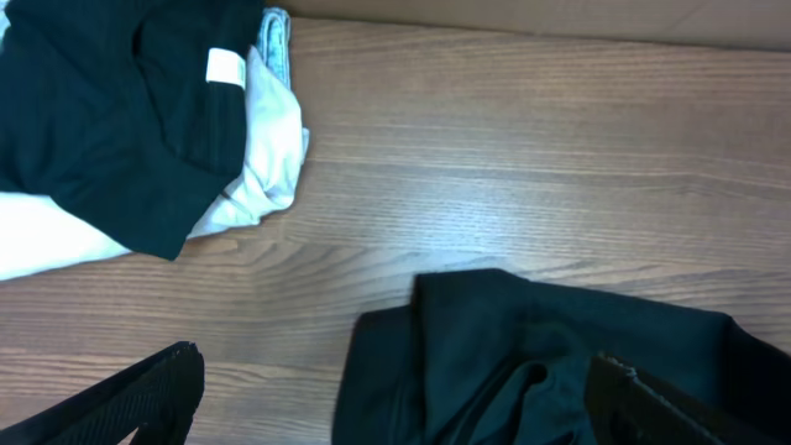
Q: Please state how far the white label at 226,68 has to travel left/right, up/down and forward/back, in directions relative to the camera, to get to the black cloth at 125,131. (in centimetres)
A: Left by 7.7 centimetres; down by 5.4 centimetres; back by 1.0 centimetres.
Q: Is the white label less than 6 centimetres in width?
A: Yes.
